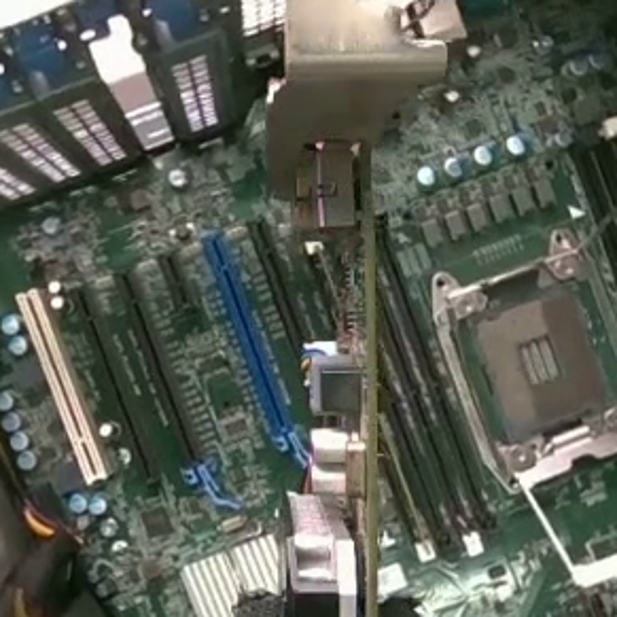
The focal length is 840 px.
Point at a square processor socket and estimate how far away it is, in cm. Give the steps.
Pixel: (539, 363)
Edge pixels: (517, 302), (559, 426)
Apparent span = √((559 − 517)² + (426 − 302)²) = 131 px
True span ≈ 5.8 cm
Distance from the camera = focal length × true span ÷ apparent span = 840 × 5.8 ÷ 131 = 37.2 cm
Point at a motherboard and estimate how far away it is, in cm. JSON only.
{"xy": [151, 310], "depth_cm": 36.4}
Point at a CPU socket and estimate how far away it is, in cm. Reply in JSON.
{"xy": [548, 408], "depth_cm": 36.6}
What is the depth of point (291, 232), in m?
0.362
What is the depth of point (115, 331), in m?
0.365
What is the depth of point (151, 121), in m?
0.319
